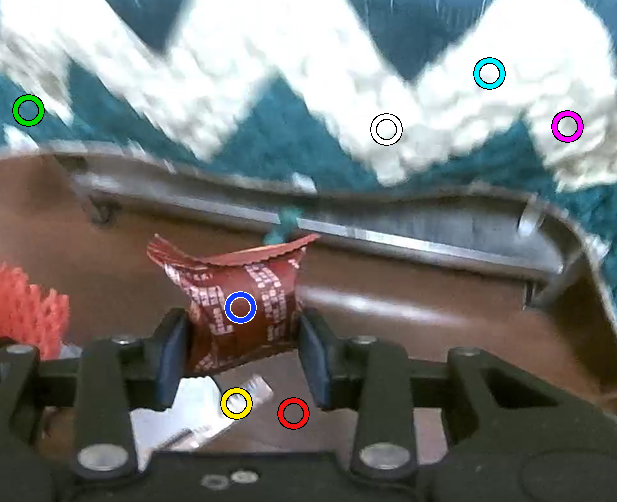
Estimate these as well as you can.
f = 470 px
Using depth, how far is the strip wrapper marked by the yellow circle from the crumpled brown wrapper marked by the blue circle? ~38.6 cm
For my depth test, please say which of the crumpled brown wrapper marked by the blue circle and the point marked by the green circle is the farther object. the point marked by the green circle
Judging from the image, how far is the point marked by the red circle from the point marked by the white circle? ~32.1 cm
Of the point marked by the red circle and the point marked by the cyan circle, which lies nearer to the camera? the point marked by the cyan circle
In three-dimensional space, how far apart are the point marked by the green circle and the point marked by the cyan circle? ~36.0 cm
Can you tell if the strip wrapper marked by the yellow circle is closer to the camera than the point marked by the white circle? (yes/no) no
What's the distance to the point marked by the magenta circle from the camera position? ~24.1 cm
